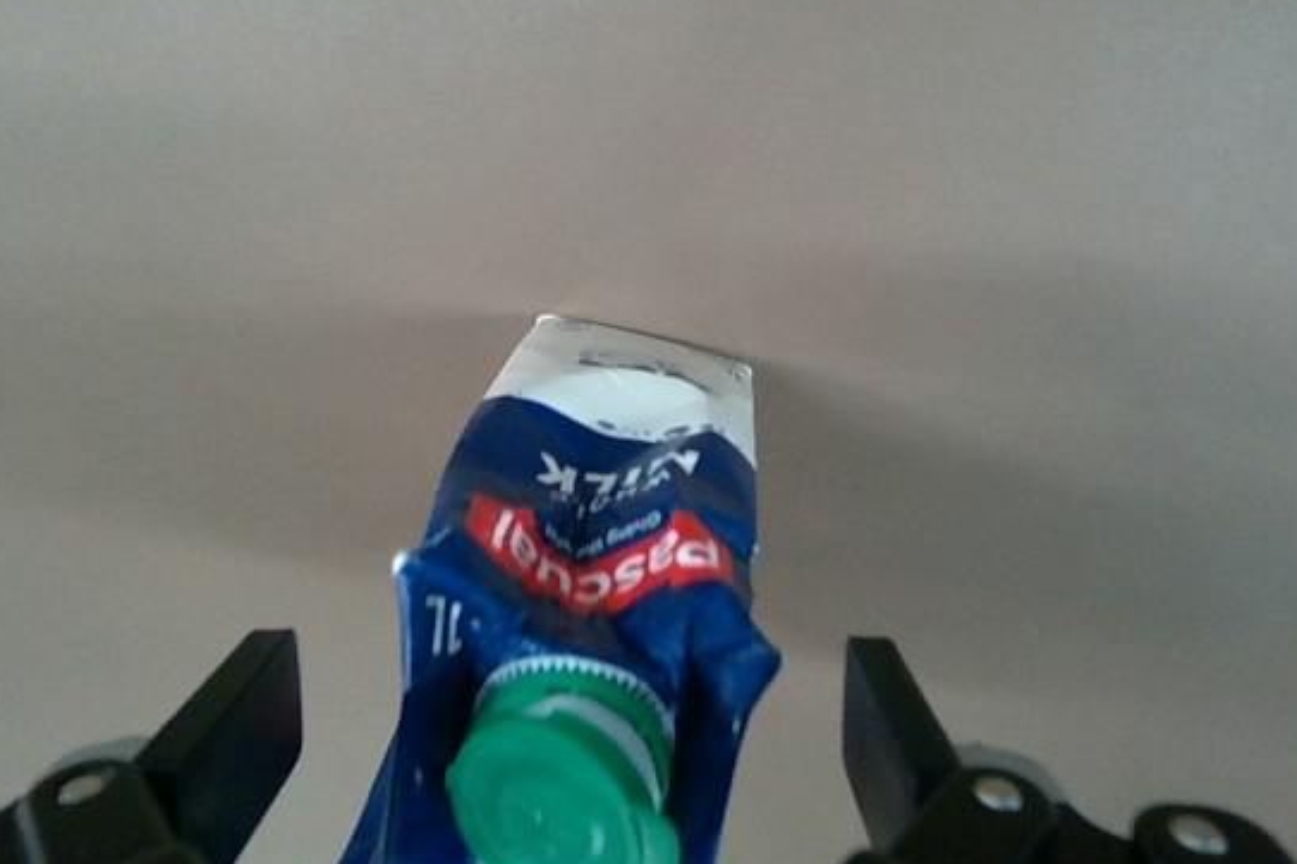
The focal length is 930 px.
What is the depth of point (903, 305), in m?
0.31
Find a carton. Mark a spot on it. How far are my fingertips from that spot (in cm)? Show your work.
Where the fingertips would meet: pixel (581, 659), depth ≈ 16.4 cm
Carton: pixel (589, 585), depth ≈ 16.7 cm
Forward = object depth - fingertip depth = 16.7 - 16.4 = 0.3 cm
Right of the fingertips ≈ 0.1 cm
Down from the fingertips ≈ -1.2 cm
Total distance = √(forward² + right² + down²) = √(0.3² + 0.1² + (-1.2)²) = 1.2 cm
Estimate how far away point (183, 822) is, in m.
0.11
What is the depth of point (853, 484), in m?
0.32
